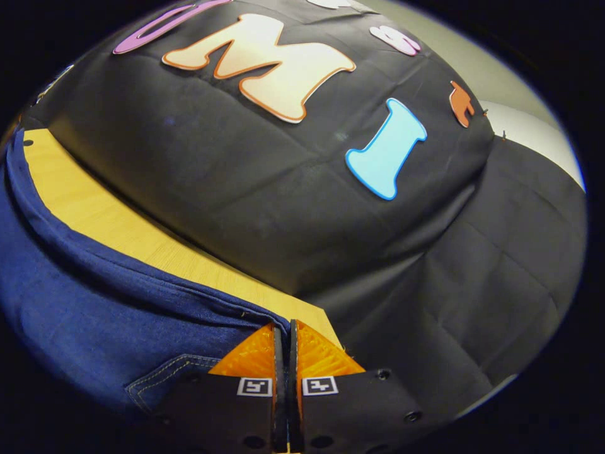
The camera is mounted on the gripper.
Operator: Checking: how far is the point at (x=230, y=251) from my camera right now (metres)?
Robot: About 0.408 metres from the camera.
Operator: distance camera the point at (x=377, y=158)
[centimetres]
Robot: The depth is 41.4 centimetres.
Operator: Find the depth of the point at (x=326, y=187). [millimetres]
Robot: The point at (x=326, y=187) sits about 398 millimetres away.
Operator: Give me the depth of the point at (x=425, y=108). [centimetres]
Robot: Approximately 42.4 centimetres.
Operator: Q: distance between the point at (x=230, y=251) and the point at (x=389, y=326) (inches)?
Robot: About 25.9 inches apart.
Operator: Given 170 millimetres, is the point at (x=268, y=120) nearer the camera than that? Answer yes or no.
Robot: No.
